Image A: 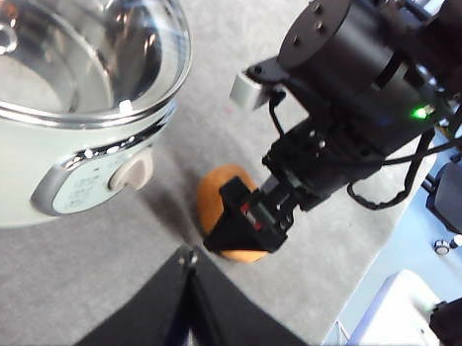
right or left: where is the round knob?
left
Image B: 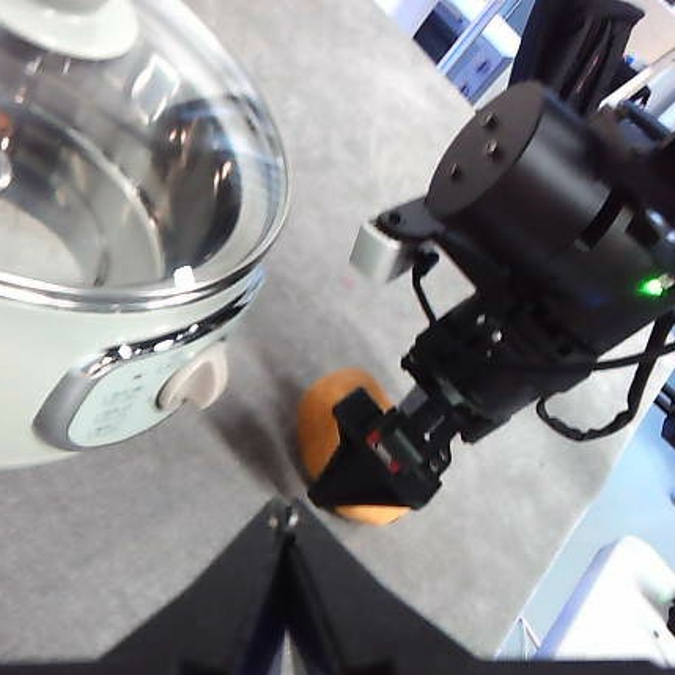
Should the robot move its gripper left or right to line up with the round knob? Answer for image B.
left
